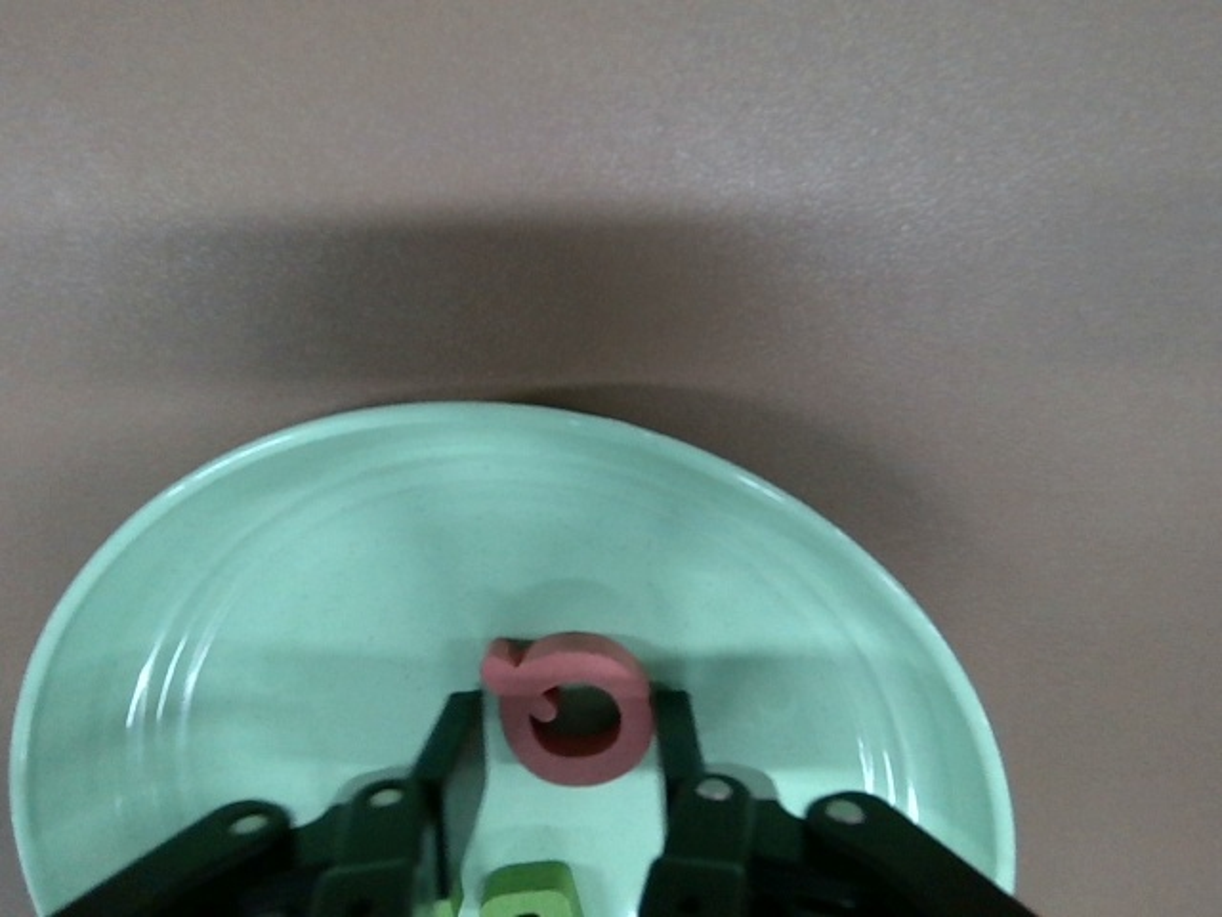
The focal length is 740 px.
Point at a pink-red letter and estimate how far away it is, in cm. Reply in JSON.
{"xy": [615, 749], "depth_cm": 15.1}
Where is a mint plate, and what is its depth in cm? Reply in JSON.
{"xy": [287, 574], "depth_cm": 15.1}
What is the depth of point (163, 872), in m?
0.098
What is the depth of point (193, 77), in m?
0.131
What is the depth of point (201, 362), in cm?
14.5
